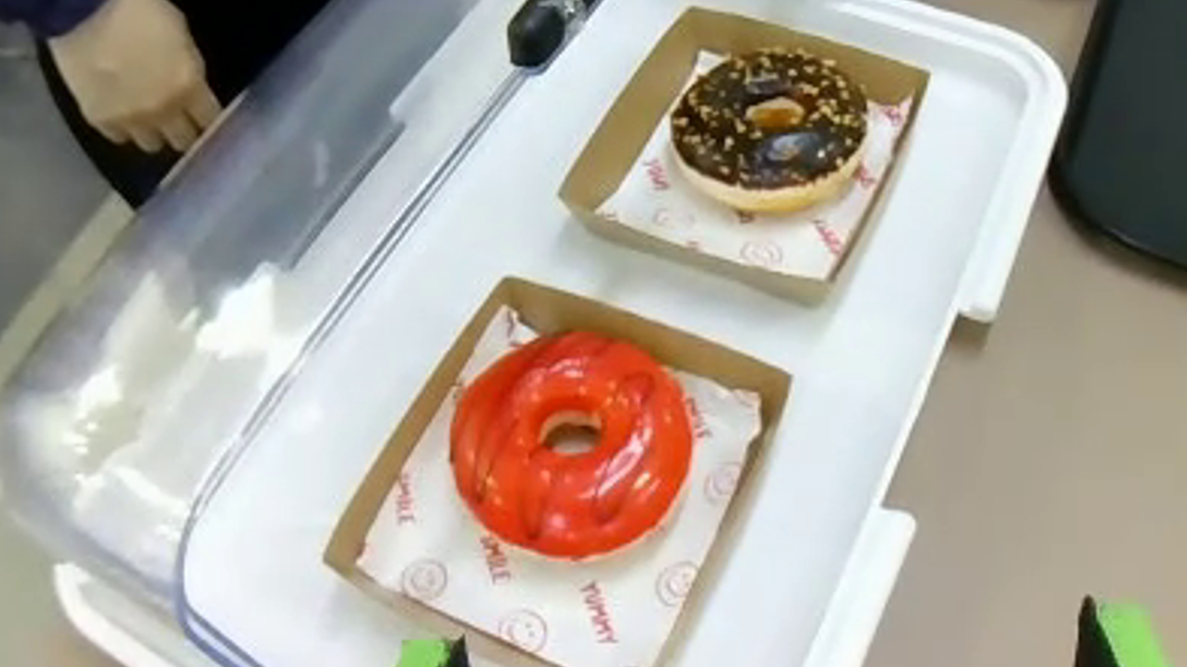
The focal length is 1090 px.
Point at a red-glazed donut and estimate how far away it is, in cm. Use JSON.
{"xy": [560, 505], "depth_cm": 39.1}
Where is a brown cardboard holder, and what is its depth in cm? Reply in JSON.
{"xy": [662, 76], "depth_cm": 53.0}
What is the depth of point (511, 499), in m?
0.392
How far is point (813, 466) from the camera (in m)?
0.433
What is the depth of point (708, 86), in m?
0.520
